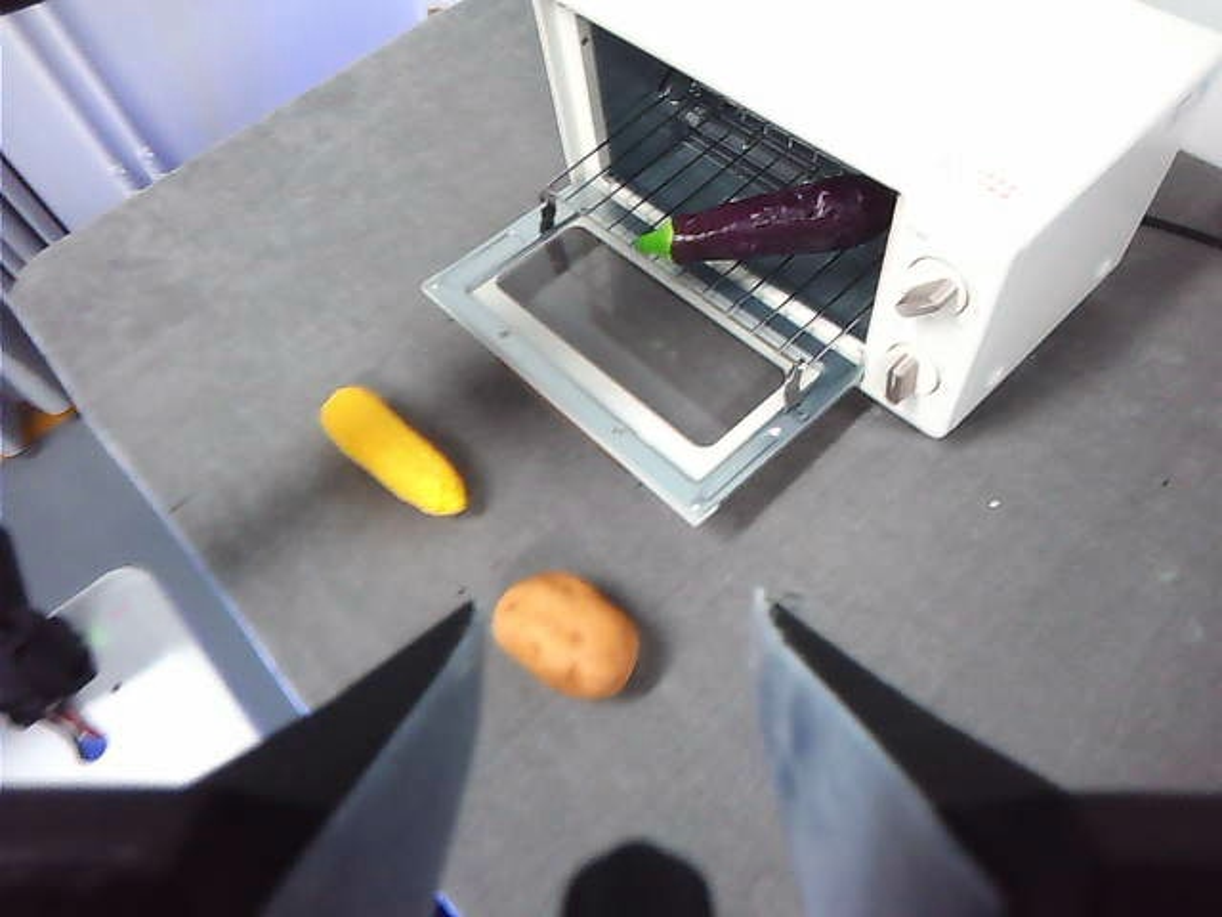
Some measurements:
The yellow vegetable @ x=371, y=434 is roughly 0.041 metres across.
